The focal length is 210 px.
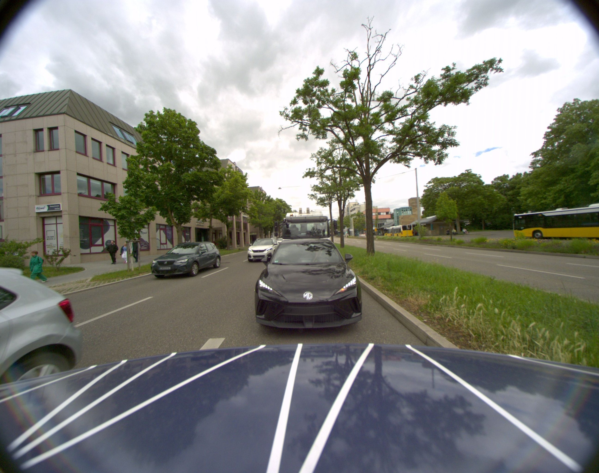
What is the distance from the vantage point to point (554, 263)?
10191 mm

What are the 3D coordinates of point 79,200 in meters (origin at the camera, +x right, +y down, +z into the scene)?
(-17.03, -2.93, 16.18)

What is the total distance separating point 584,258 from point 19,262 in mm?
29814

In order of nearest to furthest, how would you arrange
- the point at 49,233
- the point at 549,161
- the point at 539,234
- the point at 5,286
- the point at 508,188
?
the point at 5,286, the point at 49,233, the point at 539,234, the point at 549,161, the point at 508,188

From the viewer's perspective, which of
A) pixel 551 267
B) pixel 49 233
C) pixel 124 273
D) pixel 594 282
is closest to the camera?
pixel 594 282

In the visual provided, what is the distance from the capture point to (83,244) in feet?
54.3

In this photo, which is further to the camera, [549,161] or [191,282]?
[549,161]

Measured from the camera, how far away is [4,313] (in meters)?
1.80

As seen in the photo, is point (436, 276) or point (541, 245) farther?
point (541, 245)

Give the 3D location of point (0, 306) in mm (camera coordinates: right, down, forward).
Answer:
(-2601, 588, 1820)

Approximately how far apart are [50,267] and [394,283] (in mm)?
18307

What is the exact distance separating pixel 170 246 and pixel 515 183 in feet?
256

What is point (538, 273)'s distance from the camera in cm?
783

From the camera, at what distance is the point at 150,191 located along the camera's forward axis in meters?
16.2

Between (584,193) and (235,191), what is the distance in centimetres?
3680

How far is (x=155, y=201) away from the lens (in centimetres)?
1694

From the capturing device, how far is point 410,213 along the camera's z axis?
214 feet

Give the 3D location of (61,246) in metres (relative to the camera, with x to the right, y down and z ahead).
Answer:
(-18.04, 0.58, 15.86)

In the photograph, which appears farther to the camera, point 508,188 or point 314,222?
point 508,188

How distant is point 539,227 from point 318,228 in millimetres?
27089

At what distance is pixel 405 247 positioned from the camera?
23.3 metres

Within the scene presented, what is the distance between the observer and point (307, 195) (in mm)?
21393

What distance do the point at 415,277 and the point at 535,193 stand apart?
3120 cm
